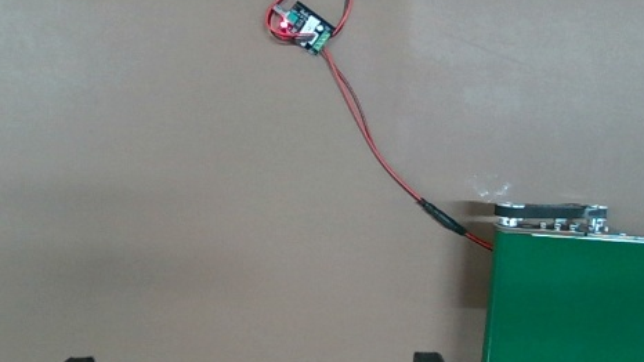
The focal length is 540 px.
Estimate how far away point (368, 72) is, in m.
0.562
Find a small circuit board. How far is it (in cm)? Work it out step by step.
Pixel: (304, 21)
Edges: (286, 13), (326, 42)
Size in the image = √((326 − 286)² + (42 − 13)²) = 49 px
True size ≈ 5.1 cm
Depth = focal length × true size / size in the image = 540 × 5.1 / 49 = 56.2 cm
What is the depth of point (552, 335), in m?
0.514
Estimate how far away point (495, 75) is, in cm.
56.1
